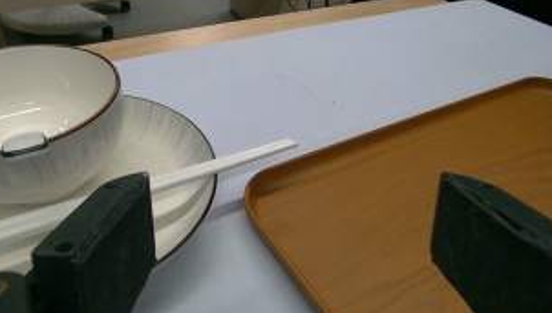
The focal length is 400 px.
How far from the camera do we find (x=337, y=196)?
0.273 meters

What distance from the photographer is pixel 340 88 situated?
0.397 m

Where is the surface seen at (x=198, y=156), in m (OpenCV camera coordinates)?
(-0.052, 0.000, 0.261)

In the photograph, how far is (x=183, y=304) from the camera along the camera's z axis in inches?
7.97

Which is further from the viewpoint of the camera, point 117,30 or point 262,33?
point 117,30

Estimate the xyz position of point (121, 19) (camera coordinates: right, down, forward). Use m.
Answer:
(-0.749, -0.664, 1.906)

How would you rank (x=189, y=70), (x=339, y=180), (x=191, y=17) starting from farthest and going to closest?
(x=191, y=17) → (x=189, y=70) → (x=339, y=180)

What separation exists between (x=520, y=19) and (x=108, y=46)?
577 millimetres

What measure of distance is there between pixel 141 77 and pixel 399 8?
0.450m

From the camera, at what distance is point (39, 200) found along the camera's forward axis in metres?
0.208

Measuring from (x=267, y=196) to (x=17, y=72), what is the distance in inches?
7.13

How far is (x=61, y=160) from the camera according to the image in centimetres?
19.3

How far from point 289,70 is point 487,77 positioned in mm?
216

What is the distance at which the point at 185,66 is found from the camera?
1.322ft

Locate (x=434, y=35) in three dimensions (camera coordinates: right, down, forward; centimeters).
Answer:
(20.3, -15.5, 53.0)

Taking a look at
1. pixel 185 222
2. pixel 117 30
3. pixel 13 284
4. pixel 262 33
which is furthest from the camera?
pixel 117 30

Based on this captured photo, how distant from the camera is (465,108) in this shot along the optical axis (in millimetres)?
379

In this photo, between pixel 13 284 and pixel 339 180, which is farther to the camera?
pixel 339 180

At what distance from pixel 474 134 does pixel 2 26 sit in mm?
1860

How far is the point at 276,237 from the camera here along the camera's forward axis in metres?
0.240

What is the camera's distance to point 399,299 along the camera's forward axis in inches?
8.49

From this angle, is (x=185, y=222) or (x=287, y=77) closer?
(x=185, y=222)

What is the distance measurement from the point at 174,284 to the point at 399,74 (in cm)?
33.1
